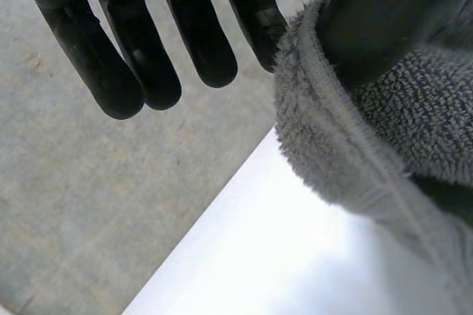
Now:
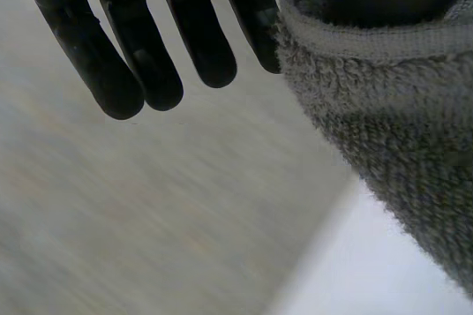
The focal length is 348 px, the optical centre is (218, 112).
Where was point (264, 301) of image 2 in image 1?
[168, 229]
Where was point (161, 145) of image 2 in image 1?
[90, 98]
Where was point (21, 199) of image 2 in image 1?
out of view
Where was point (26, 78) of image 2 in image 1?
out of view
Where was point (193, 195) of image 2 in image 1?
[115, 142]
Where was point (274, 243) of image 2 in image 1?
[180, 185]
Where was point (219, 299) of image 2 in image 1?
[131, 226]
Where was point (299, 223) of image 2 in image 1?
[203, 170]
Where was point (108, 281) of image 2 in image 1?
[36, 206]
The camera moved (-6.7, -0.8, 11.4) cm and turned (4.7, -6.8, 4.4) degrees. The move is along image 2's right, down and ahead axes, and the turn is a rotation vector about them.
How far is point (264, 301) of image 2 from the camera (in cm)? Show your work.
Match in image 1: (168, 229)
Lens distortion: small
With the camera's turn undone = (168, 229) rotated by (-4.7, 6.8, -4.4) degrees = (219, 263)
Shift in x = 219 - 264 = -45 px
Pixels from centre = 219 - 218 = 1 px
Depth = (focal length · move right - pixels from centre · move ahead) / shift = (348 · (-6.7) - 1 · 11.4) / (-45) = (-2331.6 - 11.4) / (-45) = -2343 / (-45) = 52.1 cm
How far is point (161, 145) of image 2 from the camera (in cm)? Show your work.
Match in image 1: (90, 98)
Lens distortion: small
With the camera's turn undone = (90, 98) rotated by (-4.7, 6.8, -4.4) degrees = (135, 135)
Shift in x = 135 - 161 = -26 px
Pixels from centre = 135 - 218 = -83 px
Depth = (focal length · move right - pixels from centre · move ahead) / shift = (348 · (-6.7) - (-83) · 11.4) / (-26) = (-2331.6 - (-946.2)) / (-26) = -1385.4 / (-26) = 53.3 cm
